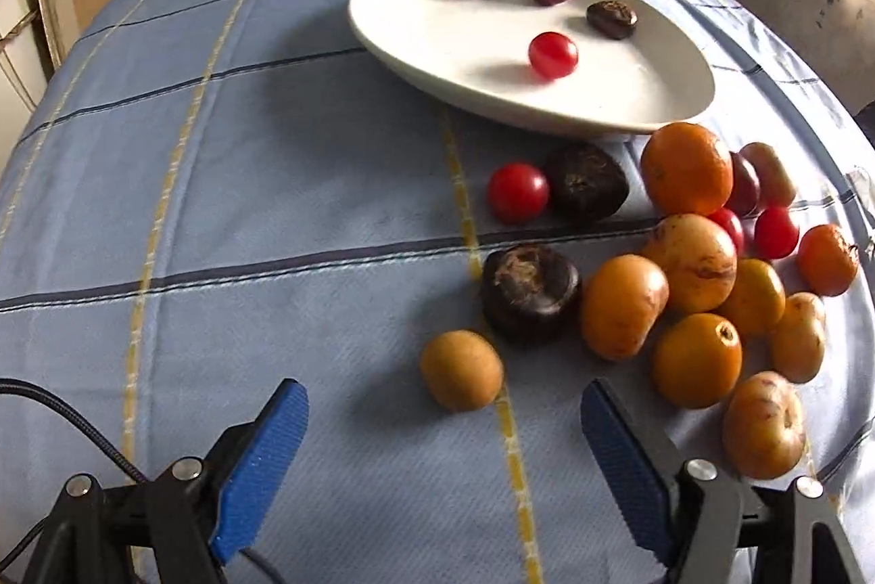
(1) For moving the yellow fruit at column 699, row 355 to the small orange fruit at column 684, row 160, state the direction in the image: up or down.
Solution: up
(2) Compared to the red cherry tomato at column 515, row 190, does the yellow fruit at column 699, row 355 lie to the left or the right in this wrist-camera image?
Solution: right
(3) With respect to the image's vertical axis, is the red cherry tomato at column 515, row 190 displaced down or up from the yellow fruit at column 699, row 355?
Solution: up
